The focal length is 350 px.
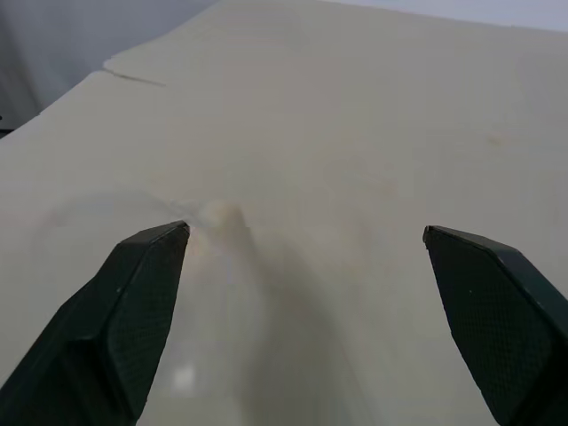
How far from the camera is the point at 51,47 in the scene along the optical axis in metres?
0.85

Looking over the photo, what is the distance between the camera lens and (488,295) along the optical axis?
72 millimetres

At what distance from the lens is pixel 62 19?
2.684ft

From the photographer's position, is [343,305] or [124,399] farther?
[343,305]

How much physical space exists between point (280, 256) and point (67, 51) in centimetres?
96.1

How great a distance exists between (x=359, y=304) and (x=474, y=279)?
0.216ft

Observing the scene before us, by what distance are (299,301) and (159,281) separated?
0.07 meters

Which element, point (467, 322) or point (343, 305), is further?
point (343, 305)

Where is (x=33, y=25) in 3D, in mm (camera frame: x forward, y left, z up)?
(826, 599, 454)

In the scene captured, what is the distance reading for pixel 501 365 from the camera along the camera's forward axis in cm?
6.7

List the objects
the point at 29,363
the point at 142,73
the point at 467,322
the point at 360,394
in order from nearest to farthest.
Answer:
1. the point at 29,363
2. the point at 467,322
3. the point at 360,394
4. the point at 142,73

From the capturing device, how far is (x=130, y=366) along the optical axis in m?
0.07

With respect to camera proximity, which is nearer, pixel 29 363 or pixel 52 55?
pixel 29 363

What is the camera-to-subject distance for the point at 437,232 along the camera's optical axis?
0.317 ft

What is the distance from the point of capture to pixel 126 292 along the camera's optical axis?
6.4 centimetres

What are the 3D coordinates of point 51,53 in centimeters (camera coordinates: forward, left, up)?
(85.0, 57.3, 39.8)

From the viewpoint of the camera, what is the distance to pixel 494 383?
0.227 feet

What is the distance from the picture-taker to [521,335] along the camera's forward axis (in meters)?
0.06

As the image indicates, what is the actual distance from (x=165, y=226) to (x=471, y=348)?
0.08 meters

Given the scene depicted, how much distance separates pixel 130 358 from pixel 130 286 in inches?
0.54

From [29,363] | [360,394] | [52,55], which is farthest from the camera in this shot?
[52,55]

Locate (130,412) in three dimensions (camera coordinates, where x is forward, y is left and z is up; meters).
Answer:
(0.066, 0.029, -0.038)

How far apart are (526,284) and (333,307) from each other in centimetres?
8.2
